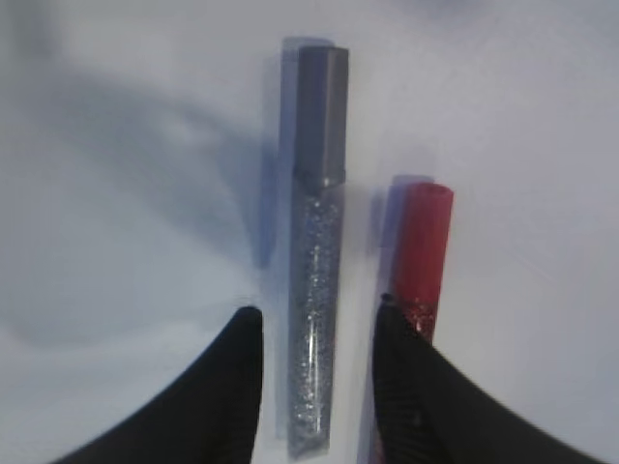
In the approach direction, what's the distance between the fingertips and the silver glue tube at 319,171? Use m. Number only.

0.020

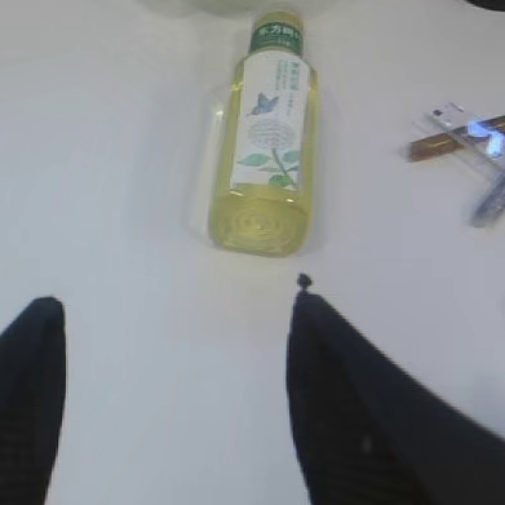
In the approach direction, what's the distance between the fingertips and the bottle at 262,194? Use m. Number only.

0.232

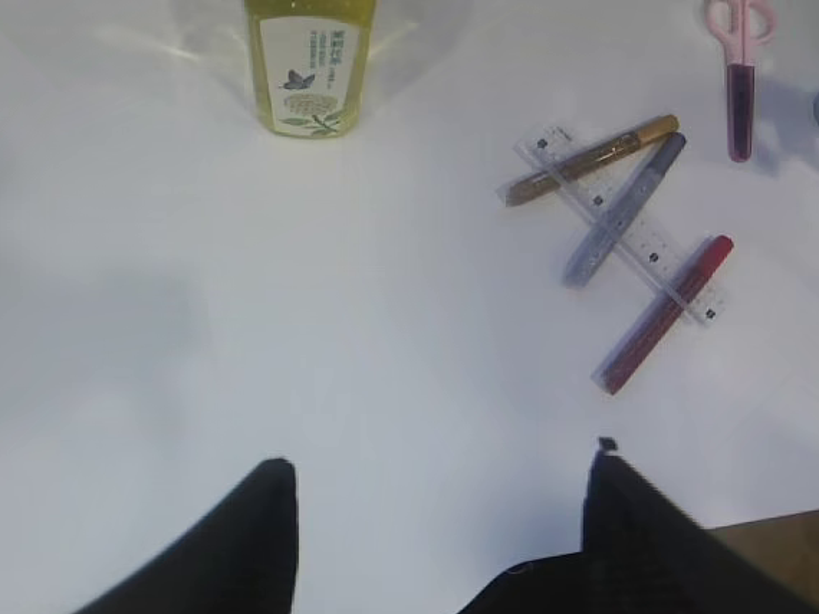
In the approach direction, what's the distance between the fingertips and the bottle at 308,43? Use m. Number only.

0.242

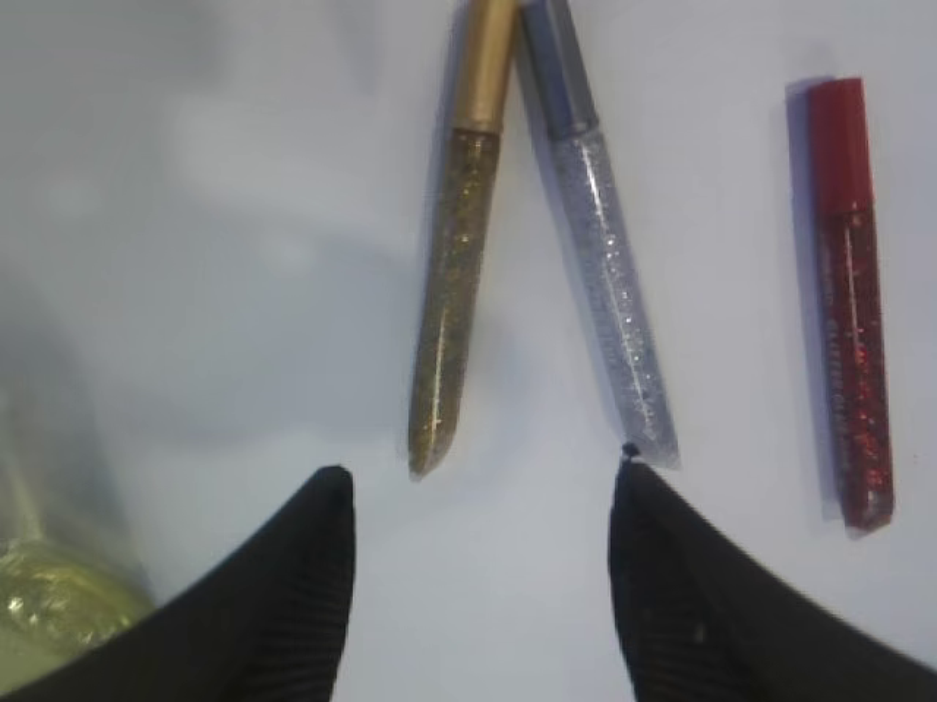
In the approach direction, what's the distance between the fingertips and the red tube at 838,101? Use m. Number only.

0.086

